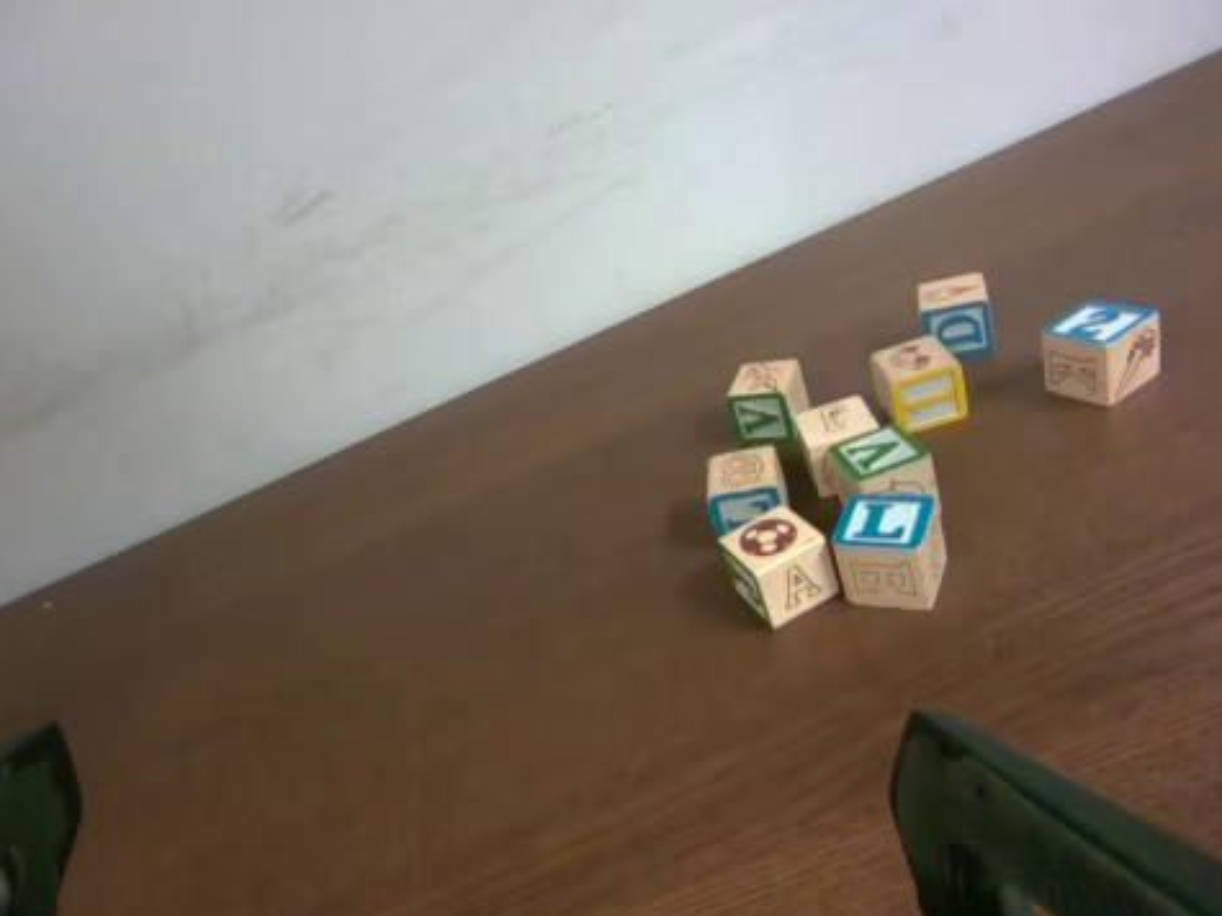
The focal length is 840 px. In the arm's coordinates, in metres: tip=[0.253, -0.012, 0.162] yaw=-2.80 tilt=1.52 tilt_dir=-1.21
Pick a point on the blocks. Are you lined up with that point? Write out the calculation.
Blocks: at (837, 423)
Going straight down, the gripper lands: below the picture
Offset right in the picture ≈ 0.106 m
Offset up in the picture ≈ 0.259 m
Picture right, in the arm's axes = (cos(yaw), sin(yaw)) = (cos(-2.80), sin(-2.80)) = (-0.942, -0.335)
Picture up, in the arm's axes = (-sin(yaw), cos(yaw)) = (0.335, -0.942)
Move = offset right * picture right + offset up * picture up = 0.106 * (-0.942, -0.335) + 0.259 * (0.335, -0.942) = (-0.013, -0.279) m
Target = tip + move = (0.253, -0.012) + (-0.013, -0.279) = (0.240, -0.291) m
Distance to move = sqrt((-0.013)^2 + (-0.279)^2) = 0.279 m
Lined up (within 0.02 m)? 0.279 >= 0.02, so no
